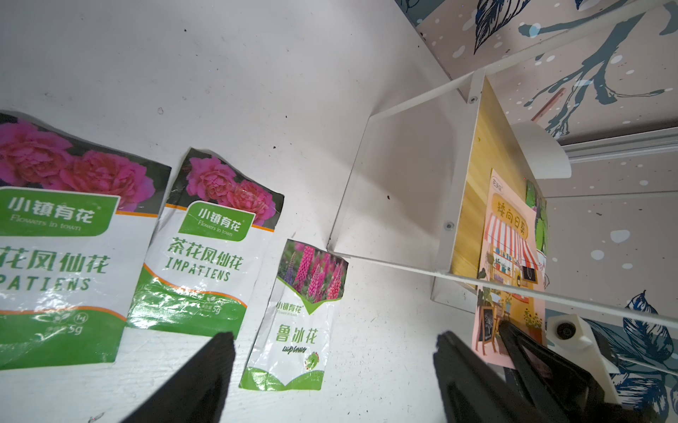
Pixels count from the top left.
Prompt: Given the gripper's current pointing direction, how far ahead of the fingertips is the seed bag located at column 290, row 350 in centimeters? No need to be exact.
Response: Around 11 centimetres

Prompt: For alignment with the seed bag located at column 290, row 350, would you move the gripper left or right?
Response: Left

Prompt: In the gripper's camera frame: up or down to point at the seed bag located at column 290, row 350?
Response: Down

